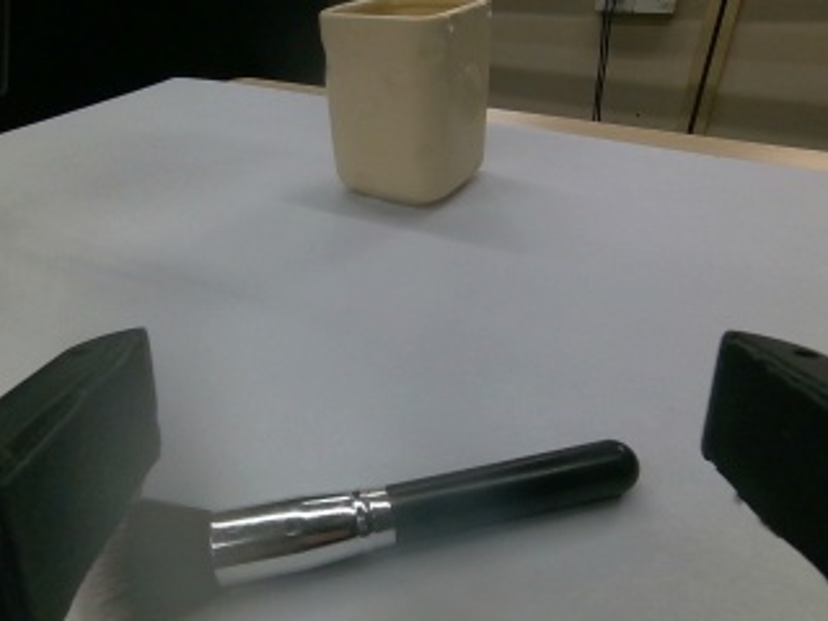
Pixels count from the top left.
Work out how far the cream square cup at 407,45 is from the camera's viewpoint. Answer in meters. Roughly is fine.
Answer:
0.29 meters
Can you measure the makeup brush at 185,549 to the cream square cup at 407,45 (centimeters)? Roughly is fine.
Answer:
25 centimeters
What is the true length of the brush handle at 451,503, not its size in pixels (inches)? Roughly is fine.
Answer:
3 inches
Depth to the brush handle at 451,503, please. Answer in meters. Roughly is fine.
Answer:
0.16 meters
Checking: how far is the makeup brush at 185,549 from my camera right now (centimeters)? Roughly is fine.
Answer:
17 centimeters
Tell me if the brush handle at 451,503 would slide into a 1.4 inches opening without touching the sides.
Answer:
yes
